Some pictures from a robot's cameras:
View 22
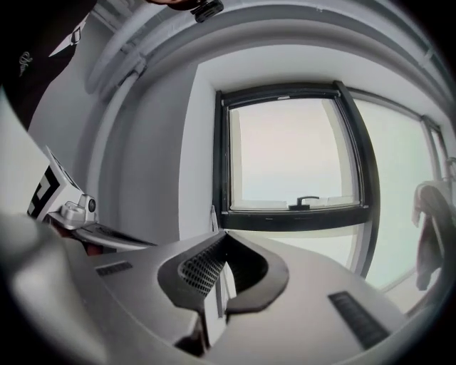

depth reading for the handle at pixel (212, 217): 21 inches
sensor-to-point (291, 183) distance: 22 inches
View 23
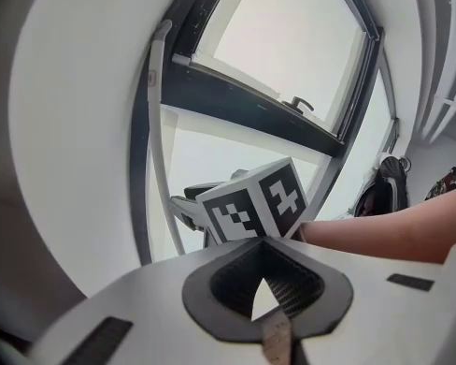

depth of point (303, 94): 18 inches
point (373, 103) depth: 26 inches
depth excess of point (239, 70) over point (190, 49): 4 inches
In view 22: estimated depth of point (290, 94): 20 inches
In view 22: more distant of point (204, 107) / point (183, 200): point (204, 107)
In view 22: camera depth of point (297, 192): 21 inches
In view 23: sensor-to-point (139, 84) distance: 8 inches
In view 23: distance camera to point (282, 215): 4 inches
